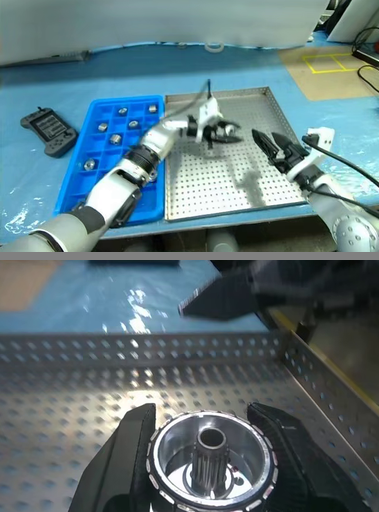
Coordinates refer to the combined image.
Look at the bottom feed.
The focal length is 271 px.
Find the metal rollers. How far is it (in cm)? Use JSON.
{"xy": [209, 480], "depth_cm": 7.3}
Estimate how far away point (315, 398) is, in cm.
25.7
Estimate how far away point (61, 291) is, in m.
0.433
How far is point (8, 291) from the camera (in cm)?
42.0
